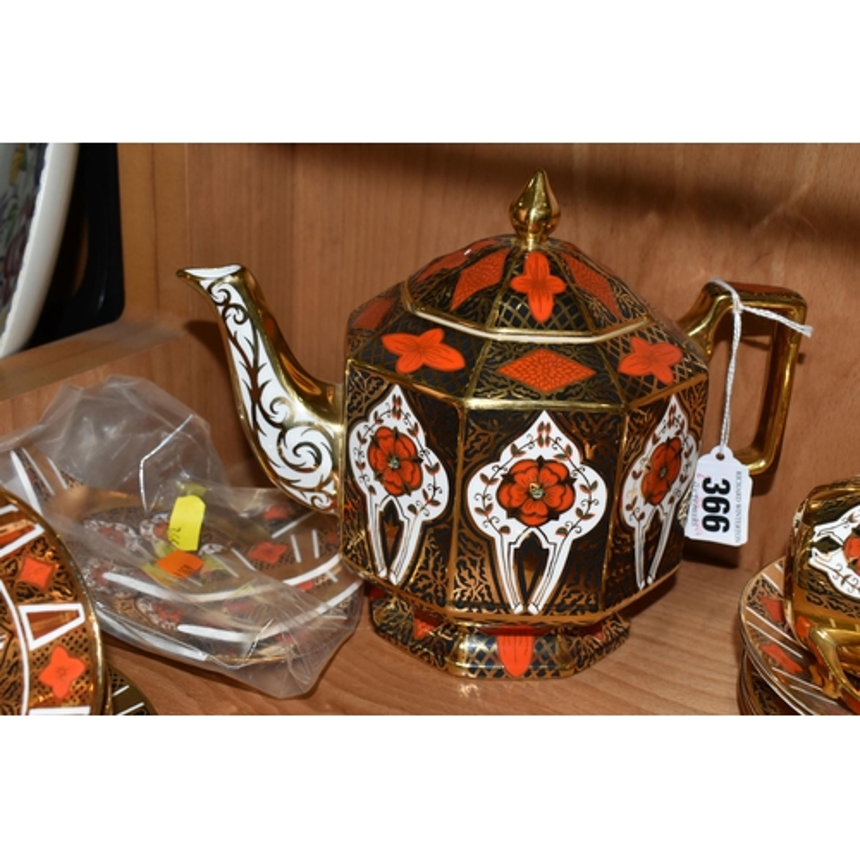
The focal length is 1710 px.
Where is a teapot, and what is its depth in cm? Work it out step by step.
Position in the image: (499, 439)
Edges: (241, 418), (773, 460)
Span in pixels = √((773 − 241)² + (460 − 418)²) = 534 px
True span ≈ 20.0 cm
Depth = focal length × true span / span in pixels = 1710 × 20.0 / 534 = 64.0 cm
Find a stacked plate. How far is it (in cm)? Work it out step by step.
Position in the image: (776, 656)
Edges: (754, 577), (793, 714)
Span in pixels = √((793 − 754)² + (714 − 577)²) = 142 px
True span ≈ 5.4 cm
Depth = focal length × true span / span in pixels = 1710 × 5.4 / 142 = 65.0 cm
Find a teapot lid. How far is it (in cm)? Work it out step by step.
Position in the image: (527, 282)
Edges: (408, 279), (647, 305)
Span in pixels = √((647 − 408)² + (305 − 279)²) = 240 px
True span ≈ 9.1 cm
Depth = focal length × true span / span in pixels = 1710 × 9.1 / 240 = 64.8 cm
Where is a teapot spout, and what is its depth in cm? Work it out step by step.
Position in the image: (276, 391)
Edges: (217, 269), (332, 511)
Span in pixels = √((332 − 217)² + (511 − 269)²) = 268 px
True span ≈ 10.7 cm
Depth = focal length × true span / span in pixels = 1710 × 10.7 / 268 = 68.3 cm
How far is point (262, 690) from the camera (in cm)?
67.2
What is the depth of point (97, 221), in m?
0.776
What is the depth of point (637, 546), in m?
0.652
